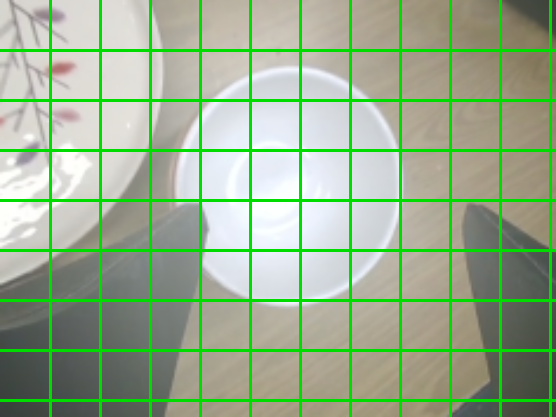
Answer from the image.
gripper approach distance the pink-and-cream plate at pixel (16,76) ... 101 mm.
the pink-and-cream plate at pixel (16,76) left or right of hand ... Left.
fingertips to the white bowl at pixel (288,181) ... 158 mm.
